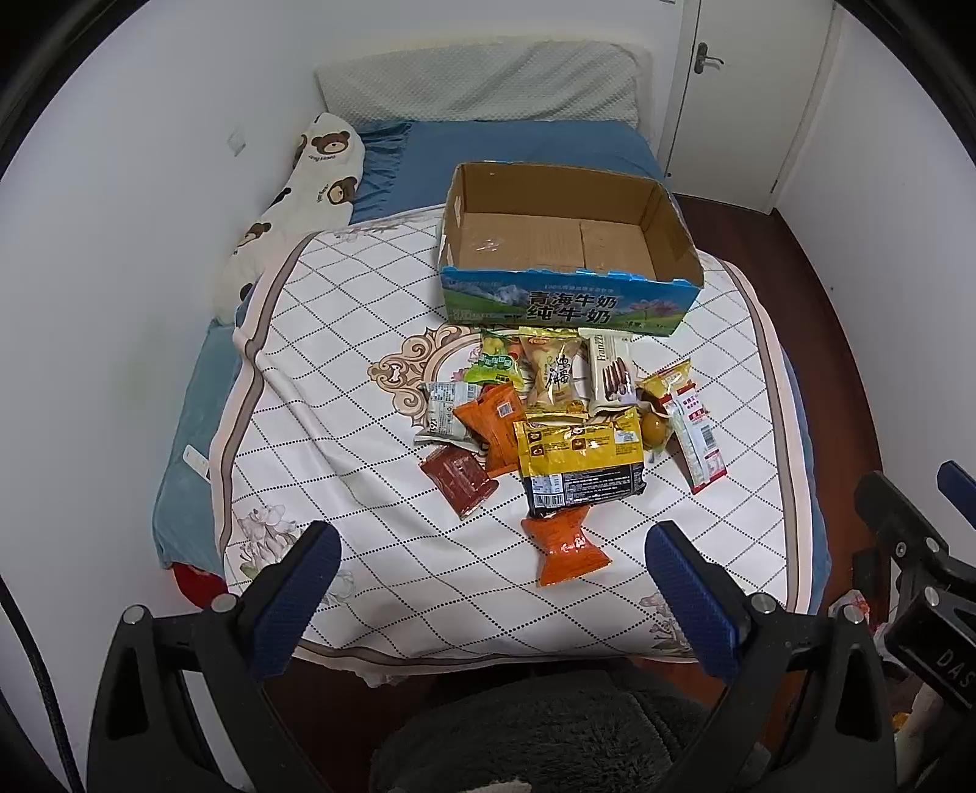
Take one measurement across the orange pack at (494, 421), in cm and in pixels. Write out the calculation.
Physical size ≈ 8.9 cm
Edges: (480, 395), (518, 462)
Size in the image = √((518 − 480)² + (462 − 395)²) = 77 px
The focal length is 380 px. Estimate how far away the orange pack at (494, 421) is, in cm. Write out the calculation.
Depth = focal length × physical size / size in the image = 380 × 8.9 / 77 = 43.9 cm
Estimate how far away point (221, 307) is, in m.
0.889
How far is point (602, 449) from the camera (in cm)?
41.7
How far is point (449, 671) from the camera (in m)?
0.375
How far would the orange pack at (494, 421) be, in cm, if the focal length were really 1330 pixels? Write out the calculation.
Depth = focal length × physical size / size in the image = 1330 × 8.9 / 77 = 153.7 cm
